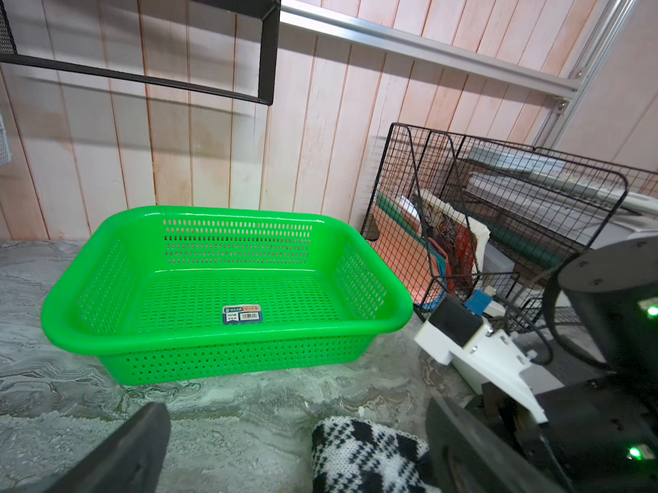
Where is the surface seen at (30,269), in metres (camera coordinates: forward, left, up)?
(0.363, 0.445, -0.032)

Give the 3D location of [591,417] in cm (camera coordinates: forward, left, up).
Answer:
(18.5, -15.8, -9.8)

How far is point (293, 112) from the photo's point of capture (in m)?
0.526

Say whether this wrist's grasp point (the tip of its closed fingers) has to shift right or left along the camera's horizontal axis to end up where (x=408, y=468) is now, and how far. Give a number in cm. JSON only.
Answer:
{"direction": "right", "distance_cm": 7.5}

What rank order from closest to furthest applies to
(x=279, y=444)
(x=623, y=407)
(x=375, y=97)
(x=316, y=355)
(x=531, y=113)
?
(x=623, y=407)
(x=279, y=444)
(x=316, y=355)
(x=375, y=97)
(x=531, y=113)

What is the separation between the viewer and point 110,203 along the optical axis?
46.9 centimetres

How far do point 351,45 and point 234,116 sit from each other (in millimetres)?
242

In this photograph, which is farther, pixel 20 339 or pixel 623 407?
pixel 20 339

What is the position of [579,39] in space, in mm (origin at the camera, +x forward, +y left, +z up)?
(682, -543, 424)

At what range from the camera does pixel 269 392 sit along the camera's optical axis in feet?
0.972

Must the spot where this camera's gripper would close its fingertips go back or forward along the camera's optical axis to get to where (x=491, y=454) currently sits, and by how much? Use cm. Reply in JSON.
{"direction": "back", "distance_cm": 2.1}

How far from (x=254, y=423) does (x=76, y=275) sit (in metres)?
0.226

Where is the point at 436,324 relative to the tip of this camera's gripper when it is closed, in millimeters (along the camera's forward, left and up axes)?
(121, -89, -2)

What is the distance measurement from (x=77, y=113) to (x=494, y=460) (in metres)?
0.602

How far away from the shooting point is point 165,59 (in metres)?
0.417

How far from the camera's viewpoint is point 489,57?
22.84 inches

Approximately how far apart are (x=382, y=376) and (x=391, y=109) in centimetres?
48.9

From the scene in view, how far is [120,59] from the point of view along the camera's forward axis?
394mm

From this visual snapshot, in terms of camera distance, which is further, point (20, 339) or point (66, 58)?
point (66, 58)

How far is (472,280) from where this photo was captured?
1.629ft

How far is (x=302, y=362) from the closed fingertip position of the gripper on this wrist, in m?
0.235

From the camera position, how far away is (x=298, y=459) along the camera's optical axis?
0.251 metres

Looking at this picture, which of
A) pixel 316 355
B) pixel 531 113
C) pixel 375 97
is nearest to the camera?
pixel 316 355

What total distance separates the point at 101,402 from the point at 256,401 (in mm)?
152

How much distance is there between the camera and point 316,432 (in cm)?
24.9

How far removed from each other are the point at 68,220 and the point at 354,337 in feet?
1.765

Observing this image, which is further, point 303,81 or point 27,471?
point 303,81
